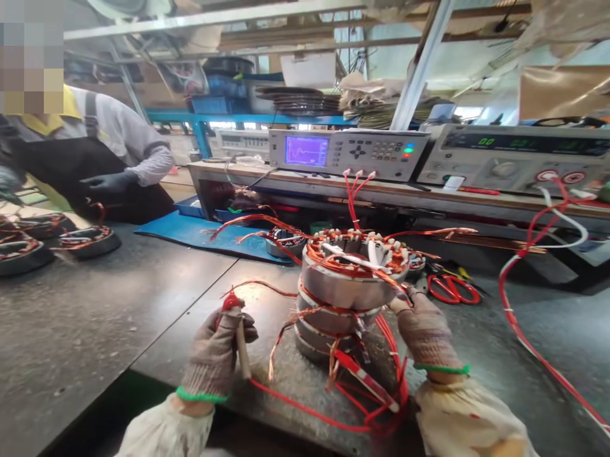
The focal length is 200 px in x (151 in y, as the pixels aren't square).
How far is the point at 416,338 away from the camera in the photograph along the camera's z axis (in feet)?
0.89

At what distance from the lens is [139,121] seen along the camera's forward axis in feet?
2.21

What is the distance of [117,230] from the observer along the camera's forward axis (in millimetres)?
722

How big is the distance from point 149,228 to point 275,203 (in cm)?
50.4

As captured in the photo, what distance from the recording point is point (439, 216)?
0.47m

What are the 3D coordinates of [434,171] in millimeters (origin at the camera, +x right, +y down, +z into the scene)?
(315, -186, 499)

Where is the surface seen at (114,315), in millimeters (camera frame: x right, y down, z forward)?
(-400, 241, 401)

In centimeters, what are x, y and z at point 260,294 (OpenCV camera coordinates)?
(-10.9, 21.5, 48.0)

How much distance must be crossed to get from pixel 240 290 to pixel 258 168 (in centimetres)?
47.0

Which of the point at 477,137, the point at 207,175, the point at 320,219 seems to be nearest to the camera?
the point at 477,137

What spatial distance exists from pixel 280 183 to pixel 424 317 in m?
0.52

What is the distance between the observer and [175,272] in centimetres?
53.1

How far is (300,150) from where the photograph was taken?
54.9 centimetres

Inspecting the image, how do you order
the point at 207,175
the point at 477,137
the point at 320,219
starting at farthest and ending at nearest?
1. the point at 320,219
2. the point at 207,175
3. the point at 477,137

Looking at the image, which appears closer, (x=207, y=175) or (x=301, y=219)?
(x=207, y=175)

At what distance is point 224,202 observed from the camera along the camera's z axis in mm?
753

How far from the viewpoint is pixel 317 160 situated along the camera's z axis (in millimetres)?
550

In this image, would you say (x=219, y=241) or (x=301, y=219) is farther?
(x=301, y=219)

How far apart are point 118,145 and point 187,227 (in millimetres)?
436

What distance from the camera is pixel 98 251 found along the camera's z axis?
56.2cm

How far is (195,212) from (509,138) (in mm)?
951

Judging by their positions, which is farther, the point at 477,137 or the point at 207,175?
the point at 207,175

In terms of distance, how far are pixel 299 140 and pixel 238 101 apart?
127.2 cm
